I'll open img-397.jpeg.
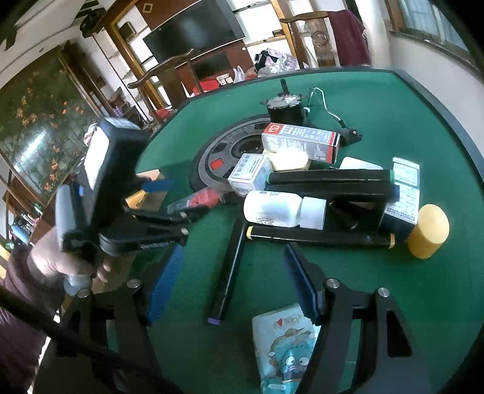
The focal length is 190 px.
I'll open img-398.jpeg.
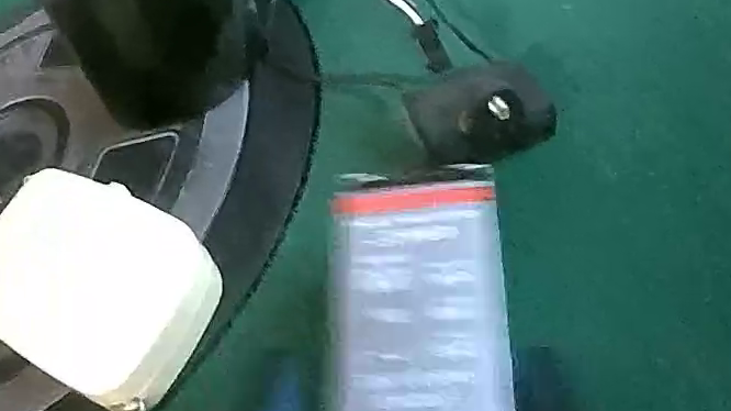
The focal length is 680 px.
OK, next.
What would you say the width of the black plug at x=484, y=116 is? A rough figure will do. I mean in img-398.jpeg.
0.03 m
